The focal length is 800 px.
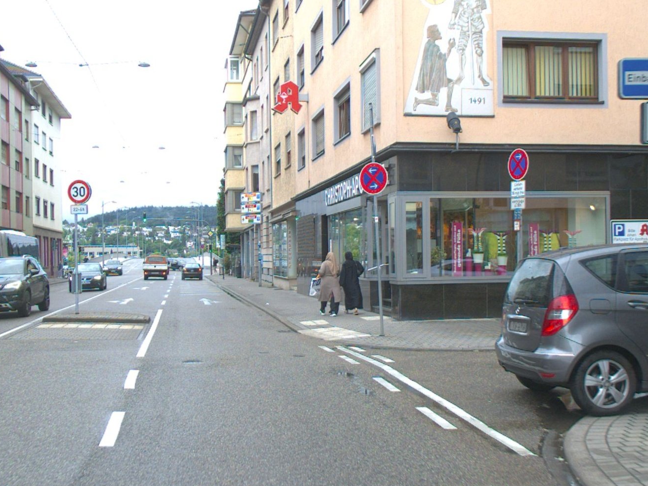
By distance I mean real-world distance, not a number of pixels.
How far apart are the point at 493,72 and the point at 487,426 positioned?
41.8 feet

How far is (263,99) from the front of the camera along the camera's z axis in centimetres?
4680

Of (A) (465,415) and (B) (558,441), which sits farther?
(A) (465,415)

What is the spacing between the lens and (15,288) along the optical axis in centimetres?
2079

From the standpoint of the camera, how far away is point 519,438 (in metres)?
6.79

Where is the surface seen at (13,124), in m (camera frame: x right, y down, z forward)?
(-22.11, -8.02, 56.24)

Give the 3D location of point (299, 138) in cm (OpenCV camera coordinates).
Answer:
(-99, -410, 3291)

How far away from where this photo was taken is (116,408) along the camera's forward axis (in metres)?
8.05

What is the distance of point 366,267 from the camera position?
2046cm

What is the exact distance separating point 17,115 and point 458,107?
48386mm

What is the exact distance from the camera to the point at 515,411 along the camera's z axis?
796 centimetres

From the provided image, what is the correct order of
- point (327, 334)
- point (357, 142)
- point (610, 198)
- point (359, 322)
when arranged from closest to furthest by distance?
point (327, 334), point (359, 322), point (610, 198), point (357, 142)

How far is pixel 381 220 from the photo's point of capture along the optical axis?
2074cm

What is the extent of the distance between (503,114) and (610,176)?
2948mm

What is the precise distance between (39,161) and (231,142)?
64.0 feet

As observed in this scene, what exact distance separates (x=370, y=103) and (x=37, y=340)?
1030 cm

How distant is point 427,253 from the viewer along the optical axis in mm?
18129

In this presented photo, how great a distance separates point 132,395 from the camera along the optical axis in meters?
8.80

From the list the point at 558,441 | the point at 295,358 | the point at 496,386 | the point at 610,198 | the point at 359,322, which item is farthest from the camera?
the point at 610,198

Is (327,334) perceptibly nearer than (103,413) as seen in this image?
No

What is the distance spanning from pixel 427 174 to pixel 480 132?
5.22ft

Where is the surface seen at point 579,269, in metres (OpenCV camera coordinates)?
(2.49, 0.25, 7.87)
